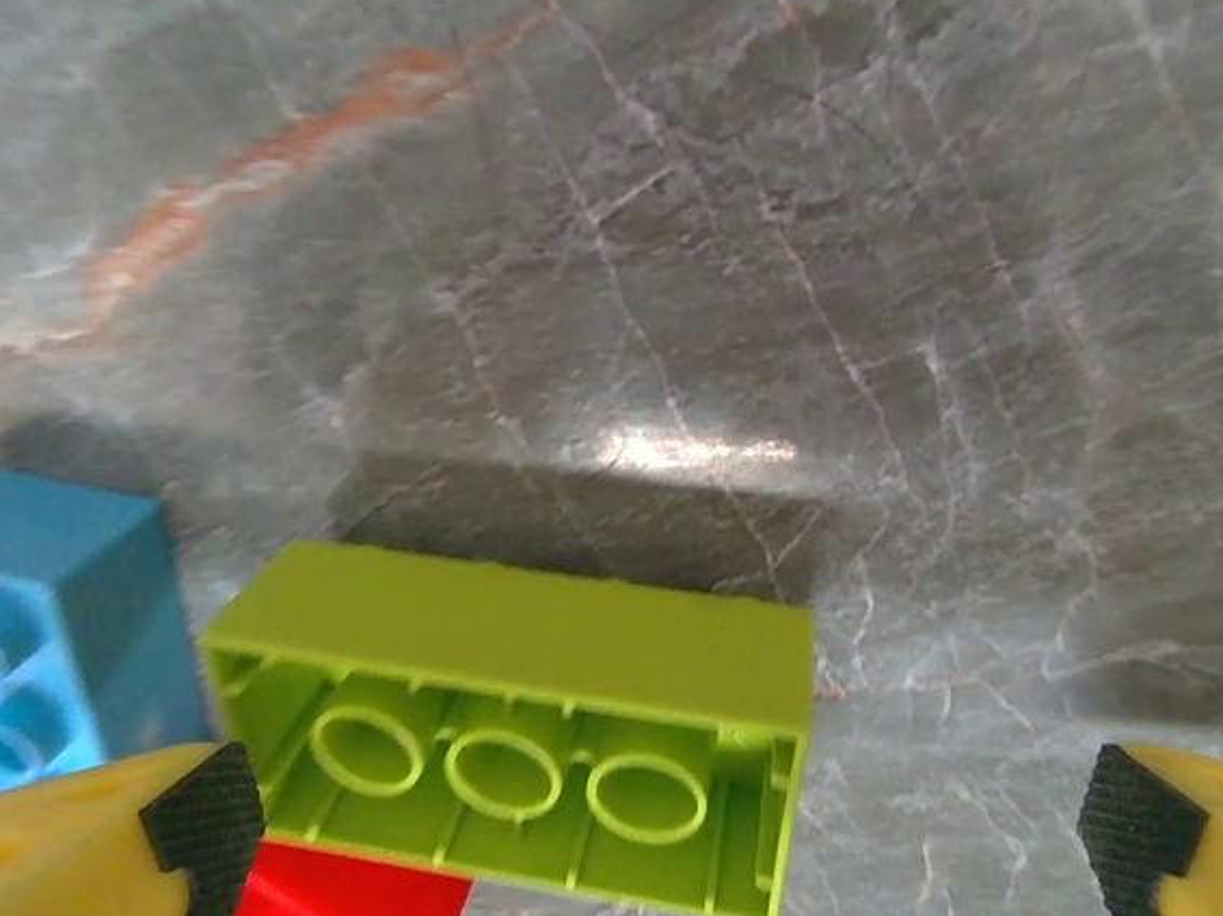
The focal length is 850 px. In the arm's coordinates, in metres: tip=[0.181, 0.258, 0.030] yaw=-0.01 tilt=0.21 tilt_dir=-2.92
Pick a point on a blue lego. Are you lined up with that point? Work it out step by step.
Blue lego: pixel (78, 649)
Where the gripper would land: (668, 781)
Offset right in the image: about -0.072 m
Offset up in the image: about 0.008 m
Image right, in the arm's axes = (cos(yaw), sin(yaw)) = (cos(-0.01), sin(-0.01)) = (1.000, -0.010)
Image up, in the arm's axes = (-sin(yaw), cos(yaw)) = (0.010, 1.000)
Move = offset right * image right + offset up * image up = -0.072 * (1.000, -0.010) + 0.008 * (0.010, 1.000) = (-0.072, 0.009) m
New position = tip + move = (0.181, 0.258) + (-0.072, 0.009) = (0.109, 0.267) m
Length of the move = sqrt((-0.072)^2 + 0.009^2) = 0.073 m
Lined up (within 0.02 m)? 0.073 >= 0.02, so no
